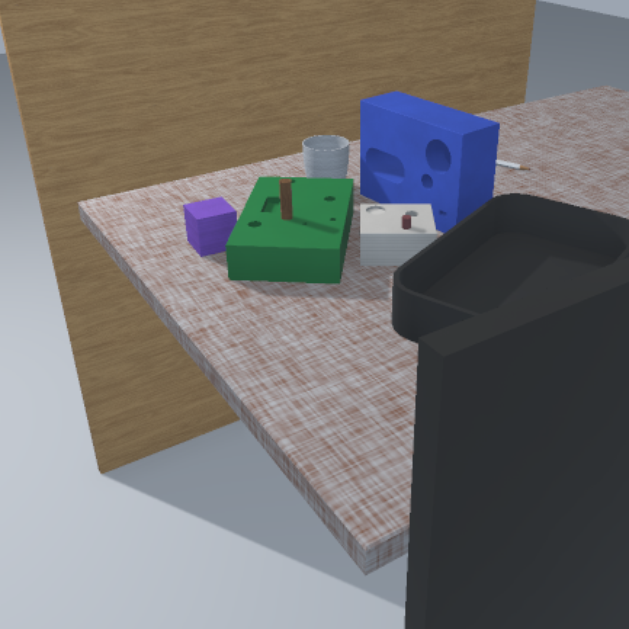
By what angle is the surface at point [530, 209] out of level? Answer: 90°
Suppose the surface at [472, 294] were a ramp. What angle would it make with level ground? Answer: 0°
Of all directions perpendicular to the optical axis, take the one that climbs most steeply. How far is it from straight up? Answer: 32°
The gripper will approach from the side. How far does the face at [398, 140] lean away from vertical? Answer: 0°
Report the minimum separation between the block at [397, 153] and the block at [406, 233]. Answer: 1.7 cm
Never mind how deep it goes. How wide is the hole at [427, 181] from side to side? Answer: 2.0 cm
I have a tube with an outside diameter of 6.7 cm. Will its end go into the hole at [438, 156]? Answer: No
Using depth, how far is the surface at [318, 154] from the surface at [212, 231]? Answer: 20.9 cm
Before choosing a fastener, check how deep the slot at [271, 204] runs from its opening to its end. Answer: 0.9 cm
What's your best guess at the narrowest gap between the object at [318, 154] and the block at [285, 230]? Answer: 3.2 cm
